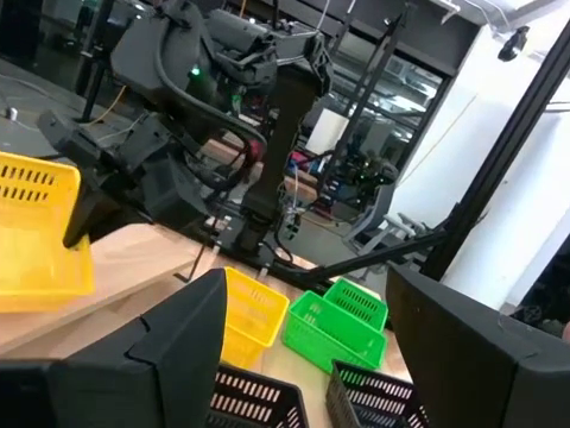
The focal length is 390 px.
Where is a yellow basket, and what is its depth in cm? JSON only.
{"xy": [1, 268], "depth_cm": 33.6}
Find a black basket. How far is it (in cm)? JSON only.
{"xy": [371, 398], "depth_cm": 52.2}
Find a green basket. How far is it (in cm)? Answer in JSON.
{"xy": [323, 342], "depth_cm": 55.9}
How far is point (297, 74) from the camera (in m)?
0.575
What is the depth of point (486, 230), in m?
3.581
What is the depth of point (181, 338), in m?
0.068
